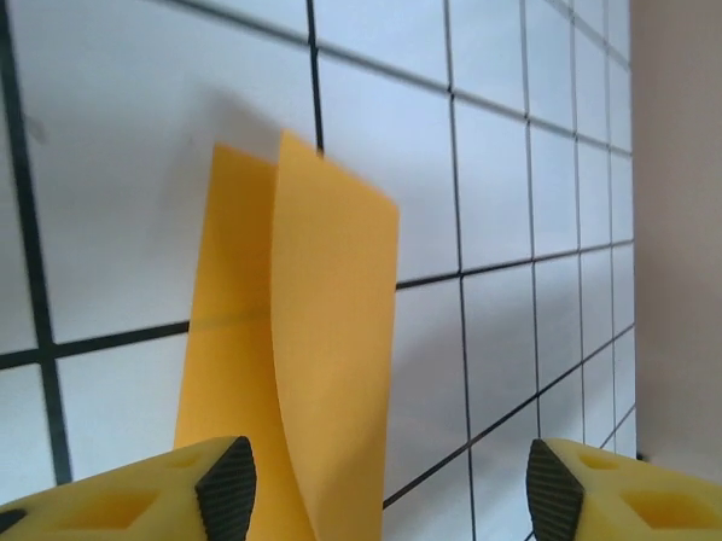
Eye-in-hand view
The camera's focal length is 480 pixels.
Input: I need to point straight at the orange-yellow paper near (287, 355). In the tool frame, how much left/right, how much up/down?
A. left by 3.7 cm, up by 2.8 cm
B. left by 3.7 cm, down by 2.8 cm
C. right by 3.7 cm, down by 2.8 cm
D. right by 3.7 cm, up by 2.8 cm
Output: B.
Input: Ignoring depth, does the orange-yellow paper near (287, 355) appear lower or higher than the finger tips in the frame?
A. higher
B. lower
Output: A.
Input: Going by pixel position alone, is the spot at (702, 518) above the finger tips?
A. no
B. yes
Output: A.
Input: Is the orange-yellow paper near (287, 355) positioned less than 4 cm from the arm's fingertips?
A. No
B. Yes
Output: A.
